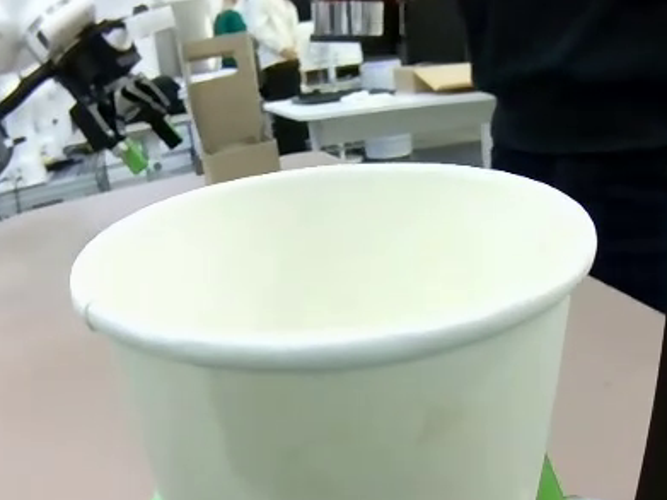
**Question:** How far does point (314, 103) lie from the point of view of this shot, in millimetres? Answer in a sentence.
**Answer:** That's 2093 mm.

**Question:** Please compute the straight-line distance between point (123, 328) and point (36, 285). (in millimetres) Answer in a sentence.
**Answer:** I'd say 627 mm.

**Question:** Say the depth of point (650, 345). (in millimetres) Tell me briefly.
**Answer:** 361 mm or so.

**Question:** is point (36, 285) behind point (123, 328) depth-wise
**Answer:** yes

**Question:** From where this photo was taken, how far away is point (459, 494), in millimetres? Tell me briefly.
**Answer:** Roughly 76 mm from the viewpoint.

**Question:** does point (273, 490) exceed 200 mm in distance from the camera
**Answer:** no

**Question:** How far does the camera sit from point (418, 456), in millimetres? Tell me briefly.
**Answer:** Somewhere near 71 mm.

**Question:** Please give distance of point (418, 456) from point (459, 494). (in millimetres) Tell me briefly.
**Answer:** Roughly 11 mm.

